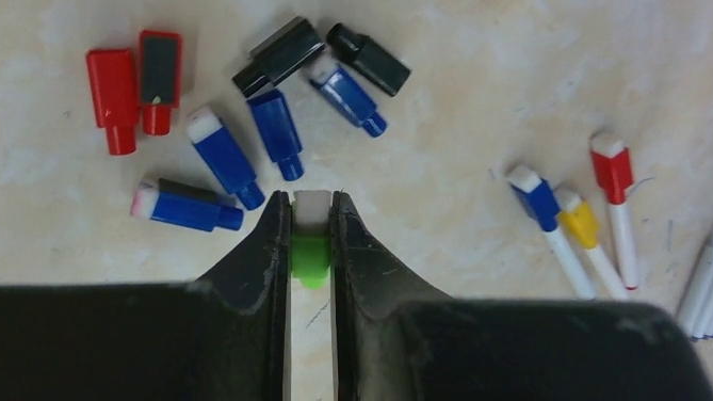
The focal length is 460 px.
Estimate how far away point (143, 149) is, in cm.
16.4
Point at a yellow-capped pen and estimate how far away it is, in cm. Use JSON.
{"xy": [577, 219], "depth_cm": 22.8}
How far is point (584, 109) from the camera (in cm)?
22.3
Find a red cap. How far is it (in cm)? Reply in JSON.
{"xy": [109, 64], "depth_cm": 14.2}
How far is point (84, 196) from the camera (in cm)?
16.3
